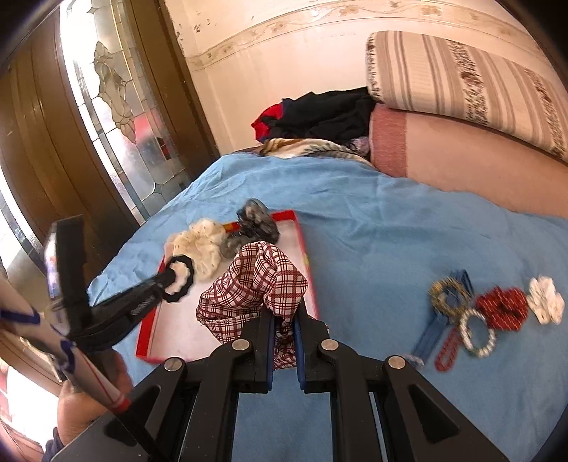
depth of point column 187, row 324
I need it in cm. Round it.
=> Roughly 29 cm.
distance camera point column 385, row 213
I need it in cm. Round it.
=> Around 38 cm.
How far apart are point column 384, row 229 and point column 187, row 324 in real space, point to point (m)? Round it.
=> Estimated: 0.36 m.
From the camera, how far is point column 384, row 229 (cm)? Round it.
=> Roughly 35 cm from the viewpoint.
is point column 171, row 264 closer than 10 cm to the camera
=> No
